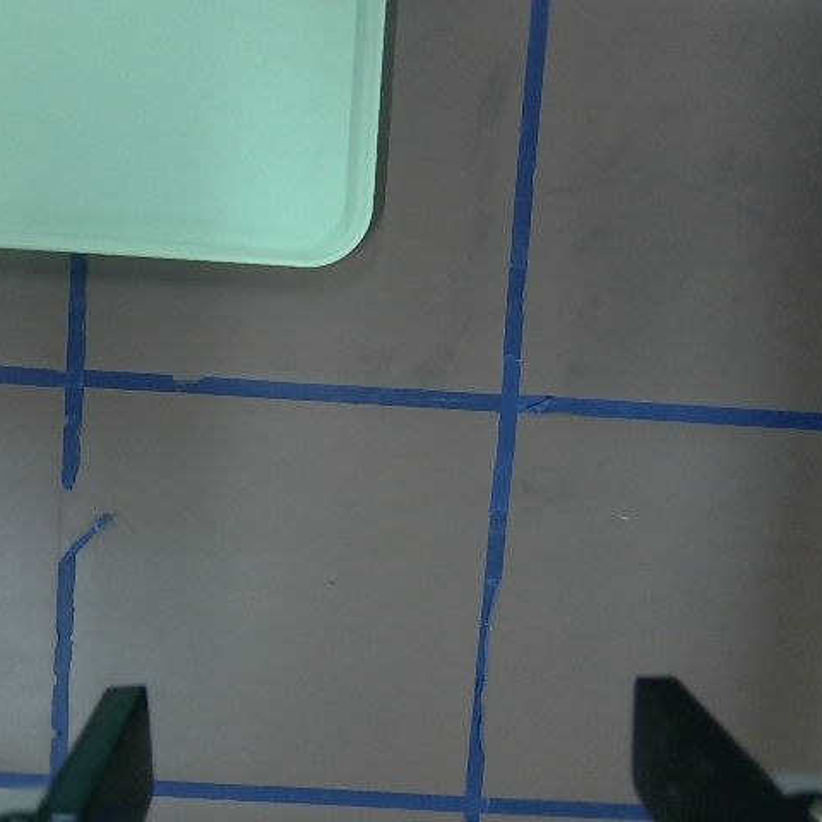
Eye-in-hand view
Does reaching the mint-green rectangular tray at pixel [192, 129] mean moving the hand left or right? Looks like left.
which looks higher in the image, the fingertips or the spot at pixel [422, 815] In the image, the fingertips appear higher than the spot at pixel [422, 815].
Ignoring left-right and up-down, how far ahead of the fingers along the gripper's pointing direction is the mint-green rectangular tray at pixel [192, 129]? 11.2 in along the approach axis.
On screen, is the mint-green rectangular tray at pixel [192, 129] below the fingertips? No.
